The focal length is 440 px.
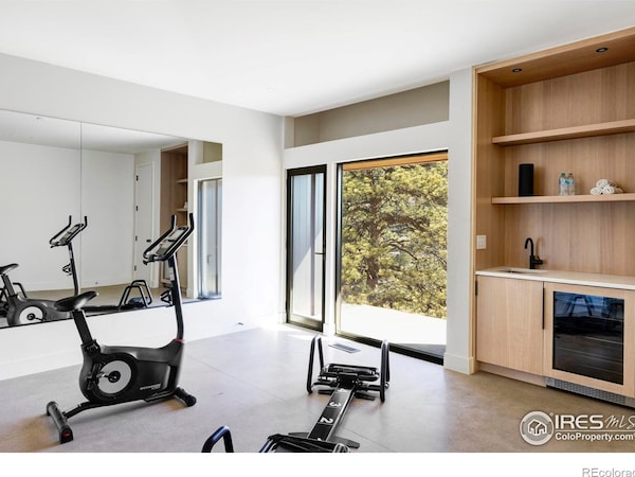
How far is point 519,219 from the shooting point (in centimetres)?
424

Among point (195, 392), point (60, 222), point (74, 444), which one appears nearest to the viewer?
point (74, 444)

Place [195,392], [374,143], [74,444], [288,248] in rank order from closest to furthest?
[74,444] < [195,392] < [374,143] < [288,248]

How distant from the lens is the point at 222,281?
5219 millimetres

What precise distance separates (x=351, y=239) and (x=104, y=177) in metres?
3.70

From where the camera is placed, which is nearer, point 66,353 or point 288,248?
point 66,353

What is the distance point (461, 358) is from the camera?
3.99 meters

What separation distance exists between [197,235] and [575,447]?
397cm

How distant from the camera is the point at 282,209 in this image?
19.0 ft

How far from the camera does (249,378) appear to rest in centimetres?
374

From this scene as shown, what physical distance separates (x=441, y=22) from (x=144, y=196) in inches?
127

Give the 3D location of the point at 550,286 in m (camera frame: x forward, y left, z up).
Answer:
(3.52, -1.83, -0.38)

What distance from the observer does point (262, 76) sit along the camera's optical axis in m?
4.18

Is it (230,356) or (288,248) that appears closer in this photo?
(230,356)

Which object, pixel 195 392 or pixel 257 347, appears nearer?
pixel 195 392

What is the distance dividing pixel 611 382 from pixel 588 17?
2.53m

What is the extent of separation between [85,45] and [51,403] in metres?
2.66

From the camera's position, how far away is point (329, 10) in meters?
2.86

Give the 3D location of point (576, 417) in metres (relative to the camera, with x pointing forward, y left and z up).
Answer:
(3.11, -1.80, -1.24)

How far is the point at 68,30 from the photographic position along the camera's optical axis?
3.16 meters

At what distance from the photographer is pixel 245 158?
5.35 metres

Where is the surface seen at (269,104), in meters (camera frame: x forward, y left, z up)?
(5.14, 0.56, 1.55)

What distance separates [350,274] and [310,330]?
1.67m
